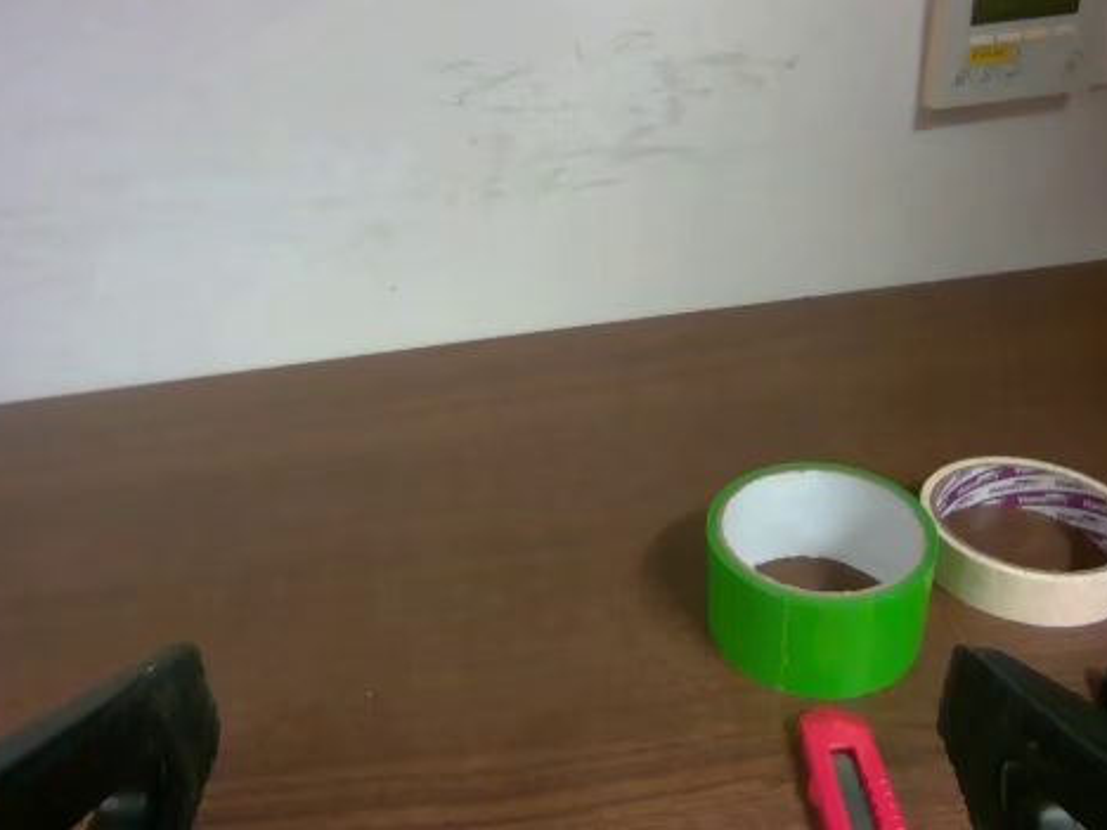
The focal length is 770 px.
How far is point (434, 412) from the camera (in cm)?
52.4
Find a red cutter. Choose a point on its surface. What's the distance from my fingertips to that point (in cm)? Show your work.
Where the fingertips would meet: pixel (582, 683), depth ≈ 9.5 cm
Red cutter: pixel (852, 793), depth ≈ 25.3 cm
Forward = object depth − fingertip depth = 25.3 − 9.5 = 15.8 cm
Right of the fingertips ≈ 8.9 cm
Down from the fingertips ≈ 9.5 cm
Straight-line distance = √(forward² + right² + down²) = √(15.8² + 8.9² + 9.5²) = 20.5 cm
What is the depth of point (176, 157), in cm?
53.8
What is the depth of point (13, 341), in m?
0.59
